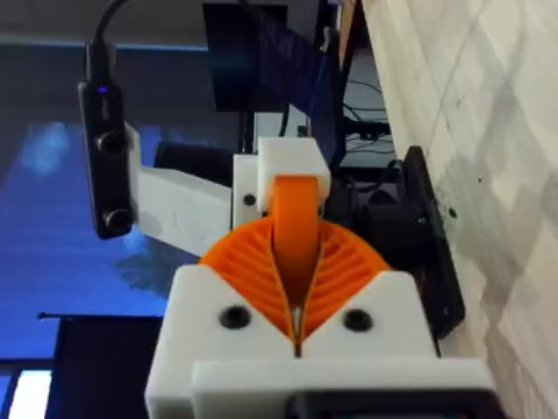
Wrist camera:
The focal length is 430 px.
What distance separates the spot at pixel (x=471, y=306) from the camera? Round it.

About 0.35 meters

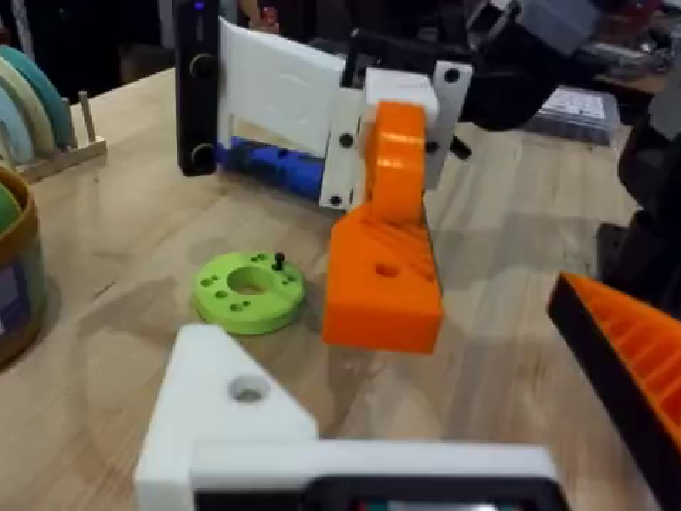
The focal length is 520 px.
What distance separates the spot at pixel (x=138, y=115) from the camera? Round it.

About 0.71 meters

